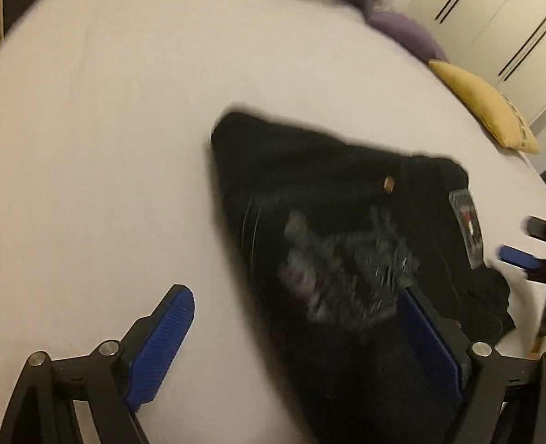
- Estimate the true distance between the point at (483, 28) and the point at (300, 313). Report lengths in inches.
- They're about 115in apart.
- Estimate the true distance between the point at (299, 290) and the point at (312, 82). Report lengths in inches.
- They're about 15in apart.
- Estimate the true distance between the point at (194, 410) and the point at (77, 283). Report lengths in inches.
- They're about 4in apart.
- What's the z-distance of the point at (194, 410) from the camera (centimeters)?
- 14cm or so.
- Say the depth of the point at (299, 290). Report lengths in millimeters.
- It's roughly 172mm from the lens.
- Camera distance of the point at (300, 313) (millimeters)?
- About 167mm from the camera.
